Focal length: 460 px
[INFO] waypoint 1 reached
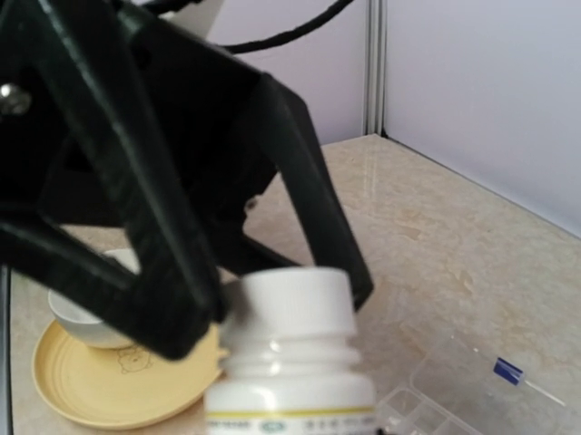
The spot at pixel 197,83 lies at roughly 13 centimeters from the camera.
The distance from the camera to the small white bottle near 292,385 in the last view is 7 centimeters.
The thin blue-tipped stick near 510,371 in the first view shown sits 37 centimeters from the camera.
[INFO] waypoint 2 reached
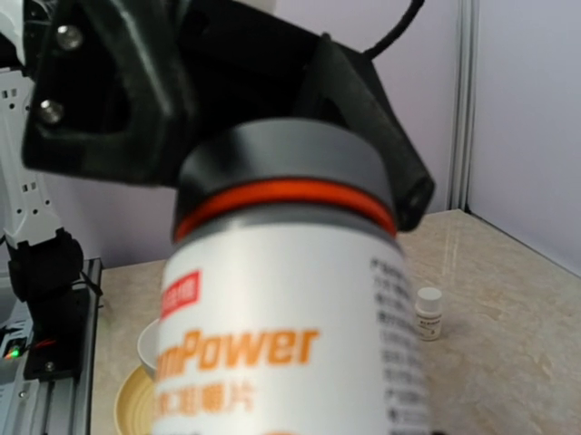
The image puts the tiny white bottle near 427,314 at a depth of 53 centimeters.
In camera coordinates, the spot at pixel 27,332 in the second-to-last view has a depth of 47 centimeters.
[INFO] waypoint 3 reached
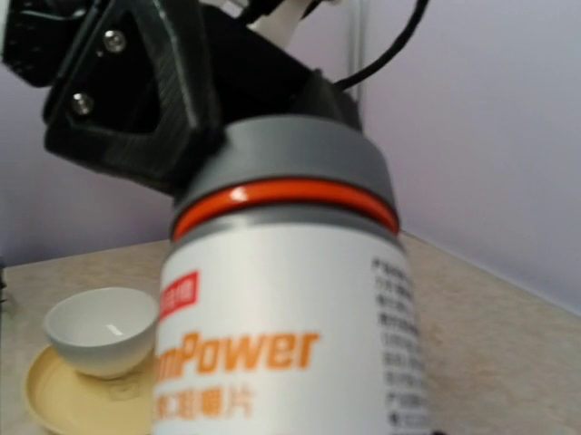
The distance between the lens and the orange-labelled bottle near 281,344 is 7 centimeters.
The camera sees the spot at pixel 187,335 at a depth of 7 centimeters.
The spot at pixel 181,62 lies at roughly 10 centimeters from the camera.
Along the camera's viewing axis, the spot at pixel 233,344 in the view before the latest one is 7 centimeters out.
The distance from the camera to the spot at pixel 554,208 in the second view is 73 centimeters.
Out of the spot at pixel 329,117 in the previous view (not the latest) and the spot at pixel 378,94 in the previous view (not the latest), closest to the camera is the spot at pixel 378,94 in the previous view (not the latest).
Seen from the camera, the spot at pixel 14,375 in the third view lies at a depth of 45 centimeters.
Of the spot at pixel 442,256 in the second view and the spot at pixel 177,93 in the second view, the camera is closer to the spot at pixel 177,93 in the second view.
